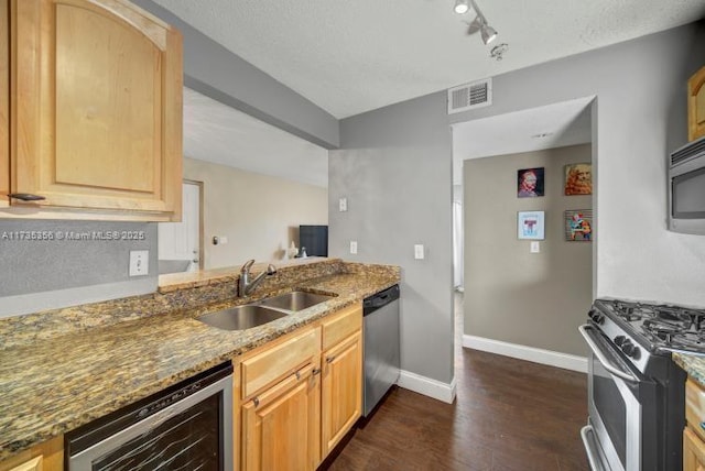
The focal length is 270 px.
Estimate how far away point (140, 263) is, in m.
1.351
